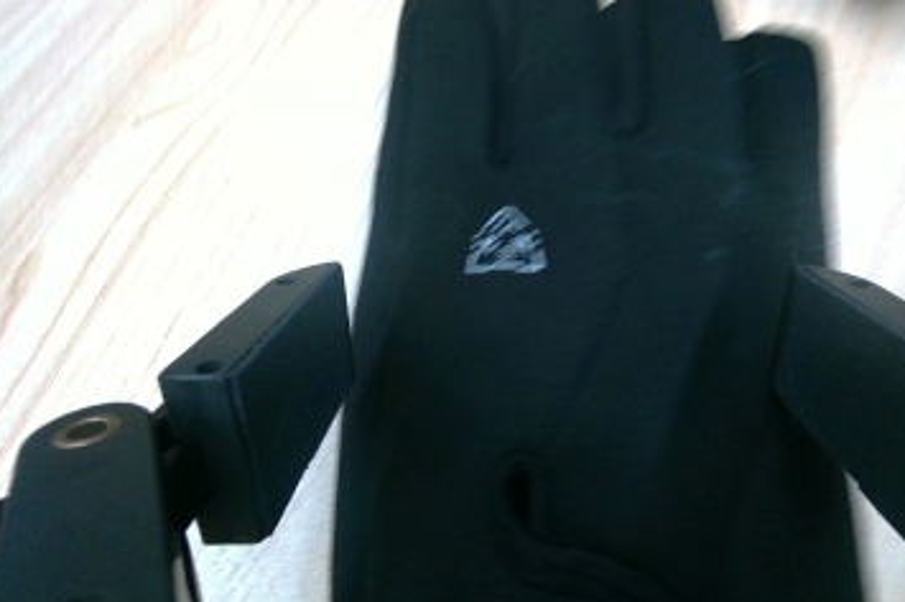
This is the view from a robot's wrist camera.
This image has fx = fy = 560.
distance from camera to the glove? Along the camera's viewing axis, the glove is 5.1 in out.
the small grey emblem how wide The real-world width of the small grey emblem is close to 0.7 in.
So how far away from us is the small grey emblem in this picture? From the lens, the small grey emblem is about 5.4 in away.
